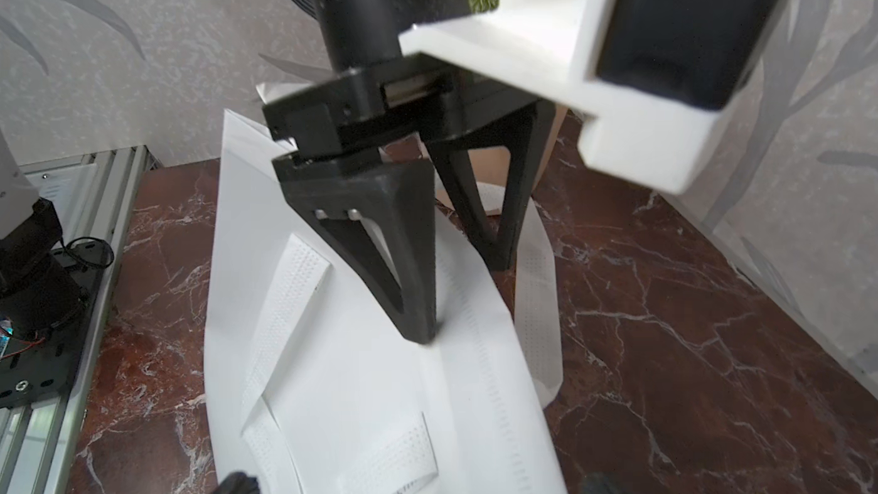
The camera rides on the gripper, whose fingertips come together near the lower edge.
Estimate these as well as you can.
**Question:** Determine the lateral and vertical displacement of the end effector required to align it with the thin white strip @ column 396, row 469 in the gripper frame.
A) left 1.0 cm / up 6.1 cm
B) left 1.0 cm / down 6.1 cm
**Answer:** B

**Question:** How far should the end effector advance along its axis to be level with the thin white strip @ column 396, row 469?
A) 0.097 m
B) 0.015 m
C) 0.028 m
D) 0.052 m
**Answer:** D

